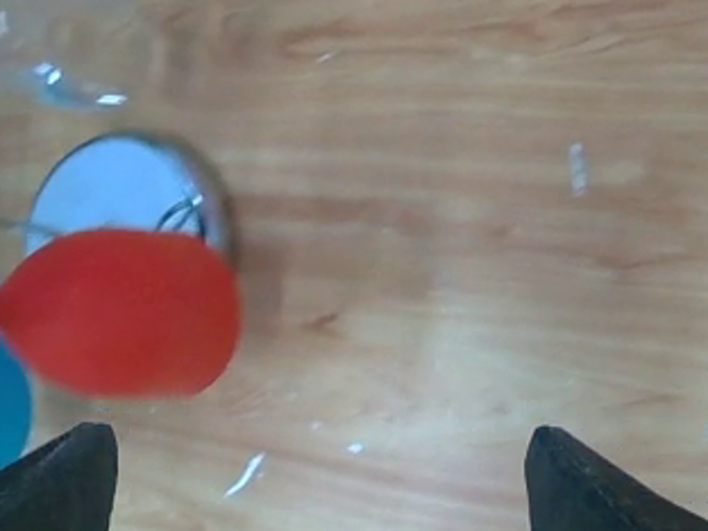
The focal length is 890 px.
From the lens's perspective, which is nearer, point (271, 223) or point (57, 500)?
point (57, 500)

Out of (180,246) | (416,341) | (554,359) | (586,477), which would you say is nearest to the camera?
(586,477)

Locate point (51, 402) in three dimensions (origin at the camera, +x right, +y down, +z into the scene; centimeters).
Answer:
(-19.6, 8.9, 56.6)

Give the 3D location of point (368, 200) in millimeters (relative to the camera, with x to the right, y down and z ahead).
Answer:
(8, -35, 489)

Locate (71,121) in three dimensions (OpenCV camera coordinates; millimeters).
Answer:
(-182, -92, 577)

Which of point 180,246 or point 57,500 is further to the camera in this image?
point 180,246

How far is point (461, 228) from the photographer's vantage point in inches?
18.36

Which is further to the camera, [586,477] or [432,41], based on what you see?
[432,41]

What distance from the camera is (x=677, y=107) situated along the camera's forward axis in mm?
429

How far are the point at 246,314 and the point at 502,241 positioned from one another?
156 millimetres

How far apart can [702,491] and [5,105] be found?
0.49m

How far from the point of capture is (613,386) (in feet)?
1.40

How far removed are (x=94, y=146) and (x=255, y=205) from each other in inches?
4.31

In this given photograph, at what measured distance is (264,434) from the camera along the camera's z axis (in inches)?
19.76

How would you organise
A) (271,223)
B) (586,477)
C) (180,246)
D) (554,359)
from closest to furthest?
(586,477) < (180,246) < (554,359) < (271,223)

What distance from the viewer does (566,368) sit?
17.24 inches

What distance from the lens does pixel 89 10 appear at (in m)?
0.44

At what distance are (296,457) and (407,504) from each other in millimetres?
70

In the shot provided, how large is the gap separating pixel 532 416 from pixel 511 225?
0.321ft

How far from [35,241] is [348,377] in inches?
8.76

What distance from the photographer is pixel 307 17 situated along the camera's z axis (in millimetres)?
514

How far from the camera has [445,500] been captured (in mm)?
456

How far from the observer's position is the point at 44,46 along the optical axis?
1.399ft
